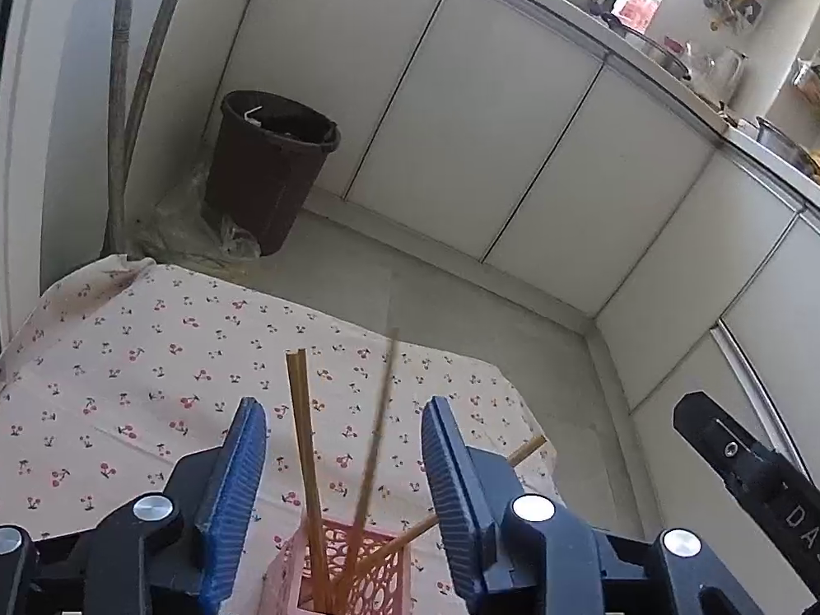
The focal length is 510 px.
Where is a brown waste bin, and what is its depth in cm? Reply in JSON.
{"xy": [275, 142], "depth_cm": 91.5}
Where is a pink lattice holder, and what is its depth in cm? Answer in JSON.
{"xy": [380, 595], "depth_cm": 29.5}
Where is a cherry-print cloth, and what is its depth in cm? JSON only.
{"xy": [129, 373], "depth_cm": 44.1}
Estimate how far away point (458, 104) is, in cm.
110.4
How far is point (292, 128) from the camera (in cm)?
112.1
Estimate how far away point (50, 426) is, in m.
0.361
